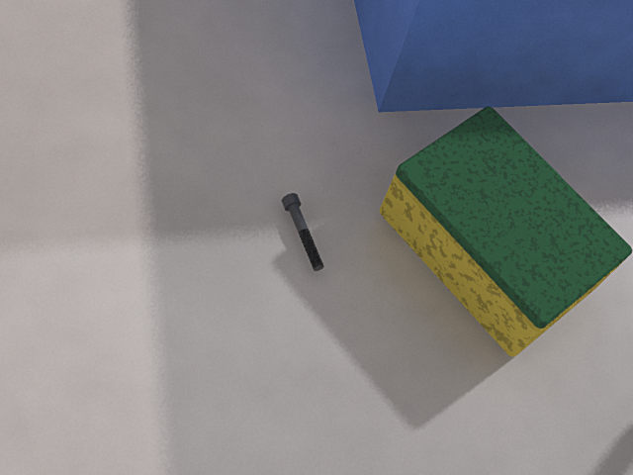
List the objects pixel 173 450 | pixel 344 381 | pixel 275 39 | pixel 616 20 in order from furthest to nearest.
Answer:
pixel 275 39 > pixel 616 20 > pixel 344 381 > pixel 173 450

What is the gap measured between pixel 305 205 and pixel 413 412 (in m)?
0.103

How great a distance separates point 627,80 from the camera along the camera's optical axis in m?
0.451

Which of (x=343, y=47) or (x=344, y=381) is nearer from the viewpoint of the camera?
(x=344, y=381)

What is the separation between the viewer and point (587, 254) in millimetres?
377

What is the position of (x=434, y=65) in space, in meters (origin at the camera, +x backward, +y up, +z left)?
(-0.415, 0.077, -0.053)

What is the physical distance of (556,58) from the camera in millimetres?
425

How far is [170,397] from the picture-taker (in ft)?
1.192

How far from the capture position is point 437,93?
1.429 feet

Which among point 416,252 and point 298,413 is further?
point 416,252

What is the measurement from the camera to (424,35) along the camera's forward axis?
394 mm

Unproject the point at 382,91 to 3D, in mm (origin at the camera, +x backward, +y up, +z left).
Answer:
(-434, 69, -31)

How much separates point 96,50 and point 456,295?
20.2cm

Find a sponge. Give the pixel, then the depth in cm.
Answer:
[501, 229], 37.6 cm

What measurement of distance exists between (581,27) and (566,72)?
0.111ft

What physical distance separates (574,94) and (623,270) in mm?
93

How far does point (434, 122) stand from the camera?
0.445m

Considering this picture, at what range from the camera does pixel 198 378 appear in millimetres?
369
